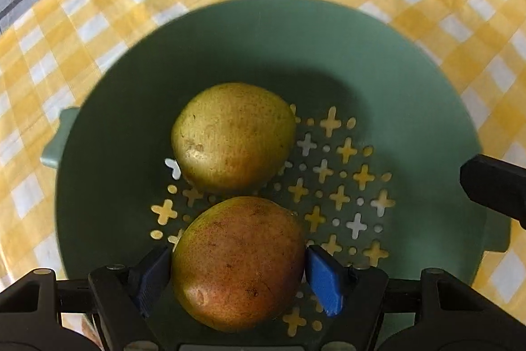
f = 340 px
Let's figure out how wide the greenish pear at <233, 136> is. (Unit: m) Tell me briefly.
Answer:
About 0.058 m.
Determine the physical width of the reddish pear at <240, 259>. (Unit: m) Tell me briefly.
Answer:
0.052 m wide.
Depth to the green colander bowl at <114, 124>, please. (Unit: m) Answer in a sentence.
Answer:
I'd say 0.164 m.
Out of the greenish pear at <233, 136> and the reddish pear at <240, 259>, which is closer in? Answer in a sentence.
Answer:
The reddish pear is the nearer one.
